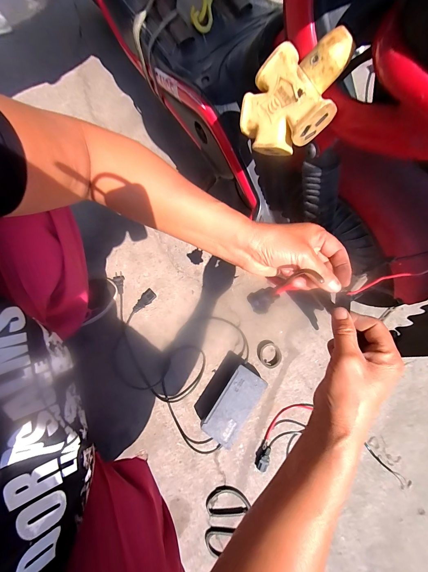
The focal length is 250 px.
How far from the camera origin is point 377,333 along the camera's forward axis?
0.834 ft

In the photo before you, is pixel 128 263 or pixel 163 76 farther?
pixel 128 263

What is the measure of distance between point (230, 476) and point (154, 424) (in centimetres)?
21.4

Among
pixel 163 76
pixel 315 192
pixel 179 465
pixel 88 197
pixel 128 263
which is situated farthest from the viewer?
pixel 128 263

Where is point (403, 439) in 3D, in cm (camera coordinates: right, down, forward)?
(46.3, 37.5, 60.4)

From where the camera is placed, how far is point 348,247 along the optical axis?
0.45m

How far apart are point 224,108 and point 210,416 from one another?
59.9 cm

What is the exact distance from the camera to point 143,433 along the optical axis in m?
0.58

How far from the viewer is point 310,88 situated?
236mm

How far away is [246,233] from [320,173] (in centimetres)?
13.8

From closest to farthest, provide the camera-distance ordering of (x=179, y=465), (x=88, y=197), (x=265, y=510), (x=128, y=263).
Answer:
(x=265, y=510) < (x=88, y=197) < (x=179, y=465) < (x=128, y=263)

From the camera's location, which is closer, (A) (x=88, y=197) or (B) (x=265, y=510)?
(B) (x=265, y=510)

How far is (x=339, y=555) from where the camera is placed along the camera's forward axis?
542mm

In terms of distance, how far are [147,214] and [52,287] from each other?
0.508 ft

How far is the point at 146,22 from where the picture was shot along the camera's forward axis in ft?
1.57

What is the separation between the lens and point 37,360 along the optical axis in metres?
0.23

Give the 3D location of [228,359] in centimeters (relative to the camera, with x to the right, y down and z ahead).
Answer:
(3.6, 18.9, 63.2)

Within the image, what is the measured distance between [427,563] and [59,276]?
3.127ft

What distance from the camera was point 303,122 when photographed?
0.24 metres

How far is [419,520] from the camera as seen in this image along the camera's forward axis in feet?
1.86

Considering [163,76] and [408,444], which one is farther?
[408,444]

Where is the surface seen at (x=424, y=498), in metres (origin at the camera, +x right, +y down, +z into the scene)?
(0.490, 0.492, 0.574)

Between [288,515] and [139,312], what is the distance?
51.5 centimetres
